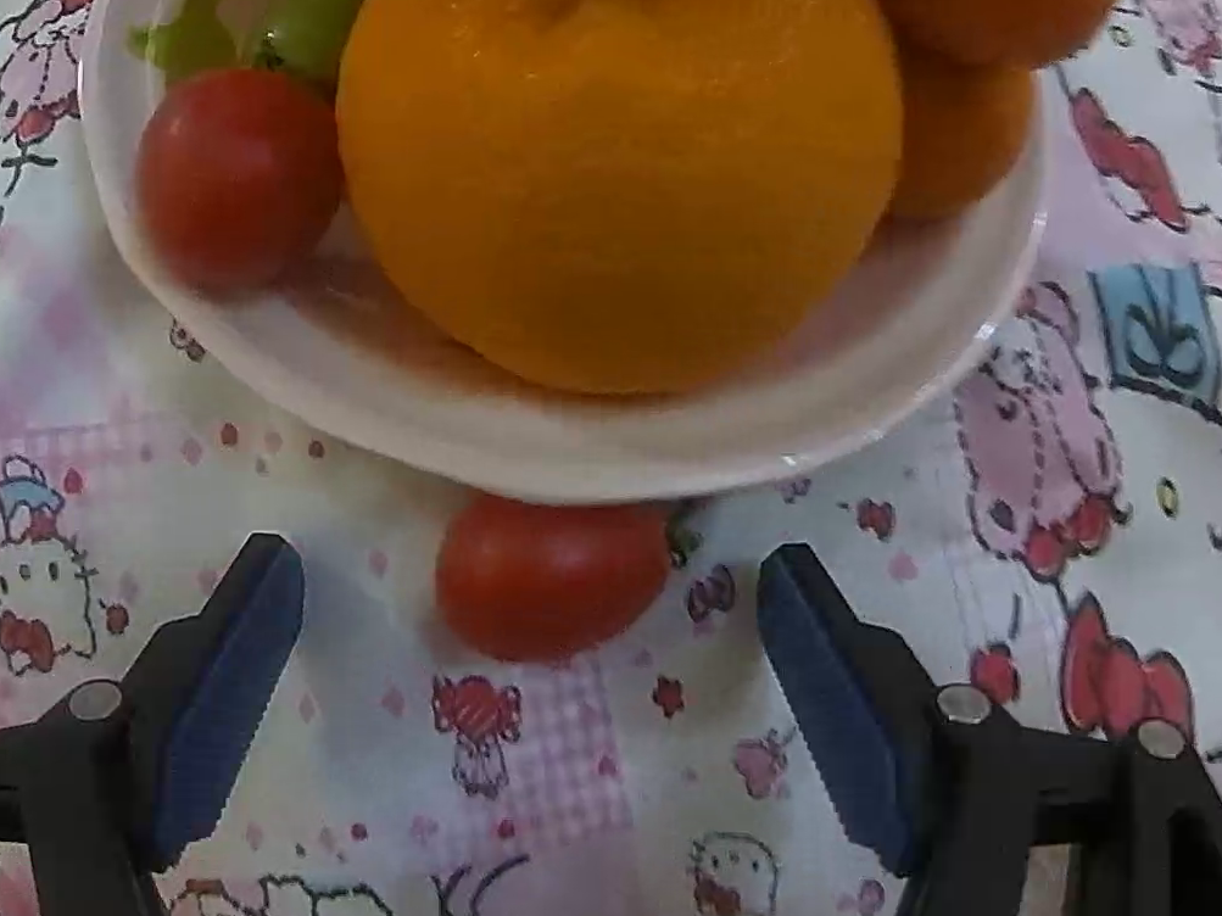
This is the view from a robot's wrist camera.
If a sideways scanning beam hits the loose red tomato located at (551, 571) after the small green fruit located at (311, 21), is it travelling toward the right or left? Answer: Right.
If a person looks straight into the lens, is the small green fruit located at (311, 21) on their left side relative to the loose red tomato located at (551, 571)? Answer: No.
